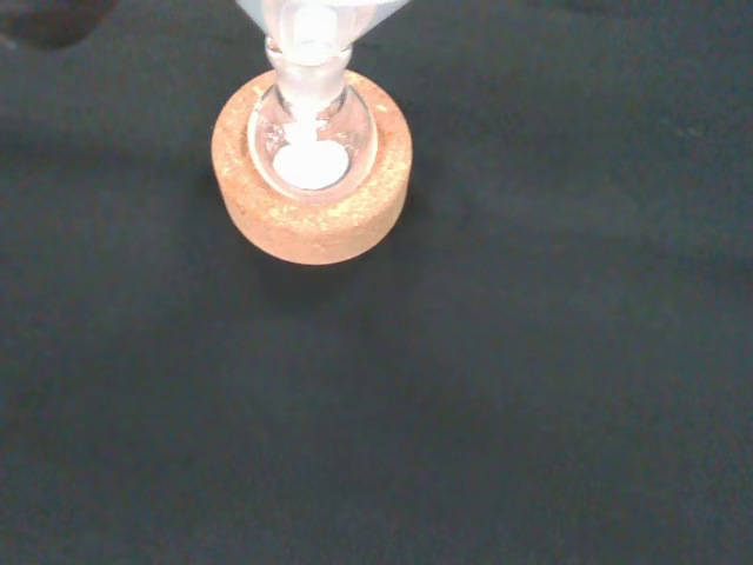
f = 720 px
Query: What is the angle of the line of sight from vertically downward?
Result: Roughly 22 deg.
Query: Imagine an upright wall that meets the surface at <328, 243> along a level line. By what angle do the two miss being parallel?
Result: Roughly 4 deg.
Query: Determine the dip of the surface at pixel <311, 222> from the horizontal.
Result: Roughly 13 deg.
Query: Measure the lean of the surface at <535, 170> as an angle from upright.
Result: Roughly 90 deg.
